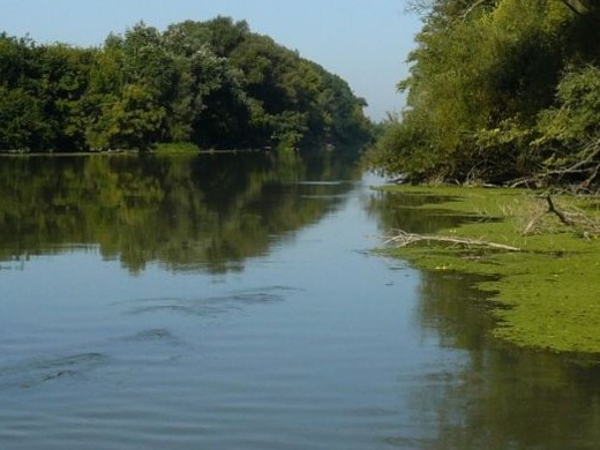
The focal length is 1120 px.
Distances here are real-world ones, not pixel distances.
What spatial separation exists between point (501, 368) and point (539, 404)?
3.84 feet

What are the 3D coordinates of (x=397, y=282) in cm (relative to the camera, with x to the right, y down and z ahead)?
(124, 72, 1419)

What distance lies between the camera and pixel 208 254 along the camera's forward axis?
17466 mm

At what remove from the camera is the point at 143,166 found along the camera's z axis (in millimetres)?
55182

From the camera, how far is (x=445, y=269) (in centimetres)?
1495

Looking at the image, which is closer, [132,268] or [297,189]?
[132,268]

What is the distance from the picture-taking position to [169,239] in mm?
19763

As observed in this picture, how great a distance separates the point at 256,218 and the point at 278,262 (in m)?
8.03

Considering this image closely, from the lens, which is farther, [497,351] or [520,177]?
[520,177]

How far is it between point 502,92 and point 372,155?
21.4 ft

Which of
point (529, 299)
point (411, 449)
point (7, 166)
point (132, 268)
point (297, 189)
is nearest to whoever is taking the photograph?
point (411, 449)

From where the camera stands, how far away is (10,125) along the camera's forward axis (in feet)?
245

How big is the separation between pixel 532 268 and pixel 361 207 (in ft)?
43.4

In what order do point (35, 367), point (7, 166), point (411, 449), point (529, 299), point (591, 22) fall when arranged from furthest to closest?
1. point (7, 166)
2. point (591, 22)
3. point (529, 299)
4. point (35, 367)
5. point (411, 449)

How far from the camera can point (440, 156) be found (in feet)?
108

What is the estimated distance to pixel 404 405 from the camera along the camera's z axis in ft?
26.1

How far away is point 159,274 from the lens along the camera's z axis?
15.1 m

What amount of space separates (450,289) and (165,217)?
12.1 m

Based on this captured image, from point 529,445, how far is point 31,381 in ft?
13.0

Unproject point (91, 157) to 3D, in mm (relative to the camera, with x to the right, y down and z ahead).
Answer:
(-12868, -4202, 70185)

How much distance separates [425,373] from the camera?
29.5ft

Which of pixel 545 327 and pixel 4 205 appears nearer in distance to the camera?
pixel 545 327

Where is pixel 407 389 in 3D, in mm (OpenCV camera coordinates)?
(813, 1235, 8465)
